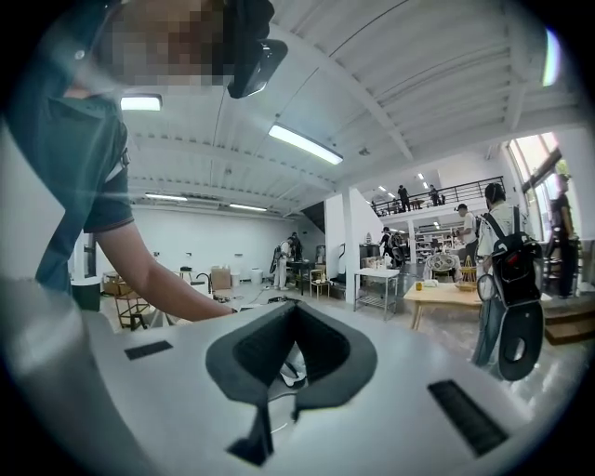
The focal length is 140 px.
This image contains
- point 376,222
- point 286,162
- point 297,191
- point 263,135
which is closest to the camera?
point 263,135

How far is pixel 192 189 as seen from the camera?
304.3 cm

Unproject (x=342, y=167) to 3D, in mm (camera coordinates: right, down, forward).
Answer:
(938, -1408, 2667)

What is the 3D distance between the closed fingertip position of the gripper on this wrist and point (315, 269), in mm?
3964

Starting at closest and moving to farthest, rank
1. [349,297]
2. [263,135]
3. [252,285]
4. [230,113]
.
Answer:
[230,113], [263,135], [349,297], [252,285]

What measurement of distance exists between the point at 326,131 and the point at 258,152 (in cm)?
118.1

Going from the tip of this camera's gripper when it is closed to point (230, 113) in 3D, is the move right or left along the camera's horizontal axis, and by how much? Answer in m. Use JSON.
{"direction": "left", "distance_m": 0.825}

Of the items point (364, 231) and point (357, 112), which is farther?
point (364, 231)

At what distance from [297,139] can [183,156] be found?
7.009ft

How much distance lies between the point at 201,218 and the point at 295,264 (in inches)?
133.71

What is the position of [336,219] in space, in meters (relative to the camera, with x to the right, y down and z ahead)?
(1.104, -0.453, 3.895)

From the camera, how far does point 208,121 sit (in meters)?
1.36

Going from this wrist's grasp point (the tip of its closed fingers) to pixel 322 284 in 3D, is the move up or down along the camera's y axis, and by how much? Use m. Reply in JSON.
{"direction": "down", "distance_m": 1.159}

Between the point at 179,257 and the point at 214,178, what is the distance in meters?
2.90

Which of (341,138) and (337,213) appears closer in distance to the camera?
(341,138)

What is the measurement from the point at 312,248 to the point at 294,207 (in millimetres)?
1732

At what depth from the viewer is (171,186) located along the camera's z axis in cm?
274.0

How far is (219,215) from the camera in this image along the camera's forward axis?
4400 millimetres

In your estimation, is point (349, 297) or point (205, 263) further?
point (205, 263)

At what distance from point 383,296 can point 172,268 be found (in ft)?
19.18

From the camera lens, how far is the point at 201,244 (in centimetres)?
409.3

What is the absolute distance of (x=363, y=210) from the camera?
14.535 ft

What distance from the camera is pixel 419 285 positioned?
3.792ft

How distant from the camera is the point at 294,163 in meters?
2.54

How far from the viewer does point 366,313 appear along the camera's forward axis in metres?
2.17

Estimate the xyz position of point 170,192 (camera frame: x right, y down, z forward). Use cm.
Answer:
(-356.8, -121.0, 307.8)

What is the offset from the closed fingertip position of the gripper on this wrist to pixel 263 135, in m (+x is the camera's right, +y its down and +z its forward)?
(-0.485, -1.524, 1.664)
